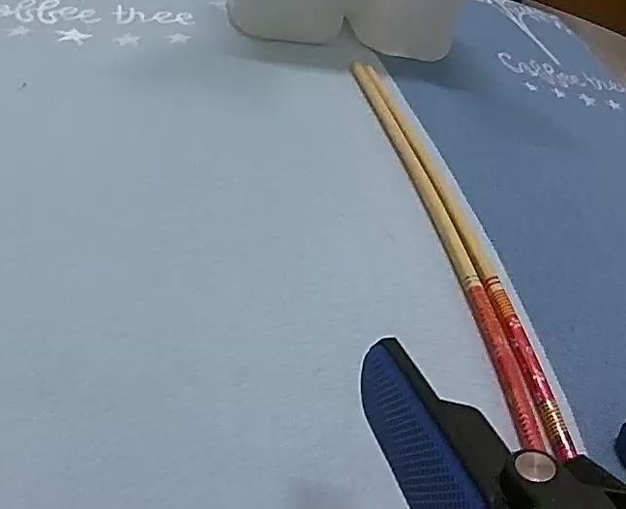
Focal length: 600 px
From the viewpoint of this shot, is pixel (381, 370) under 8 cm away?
no
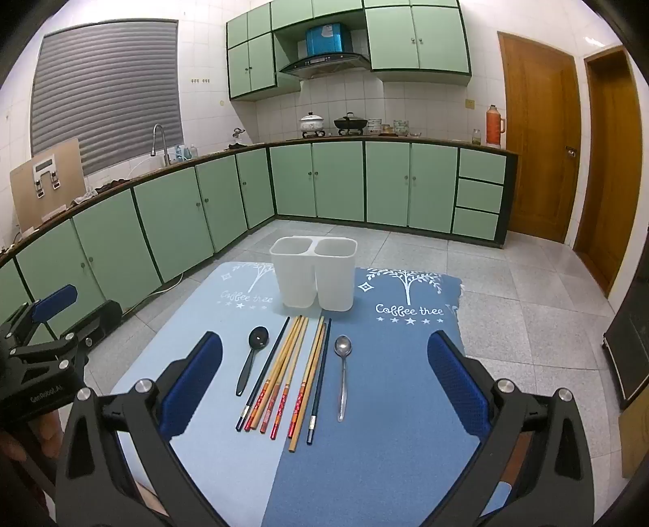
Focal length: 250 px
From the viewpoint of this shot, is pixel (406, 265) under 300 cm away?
yes
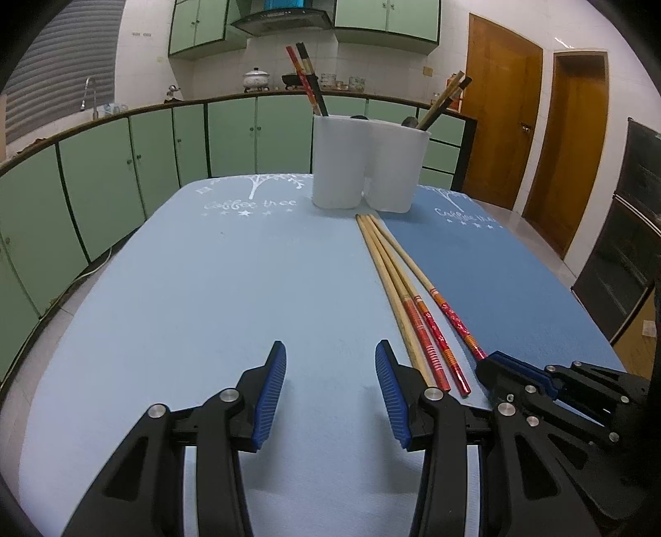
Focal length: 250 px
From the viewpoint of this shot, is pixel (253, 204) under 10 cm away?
no
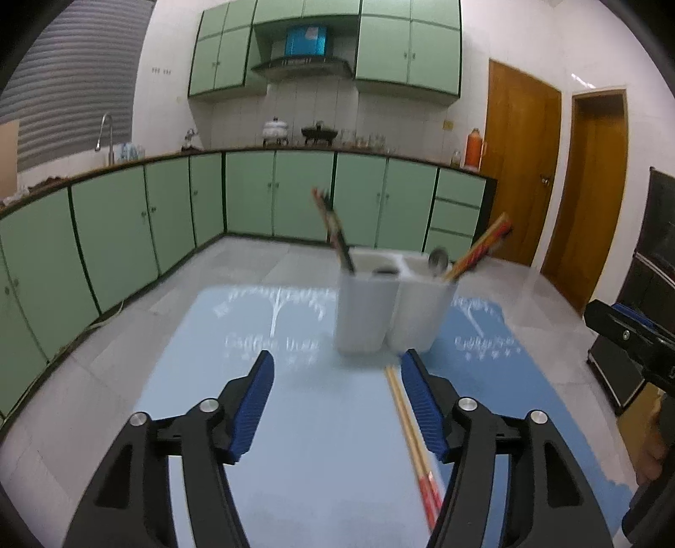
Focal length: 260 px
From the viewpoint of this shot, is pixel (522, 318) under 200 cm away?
yes
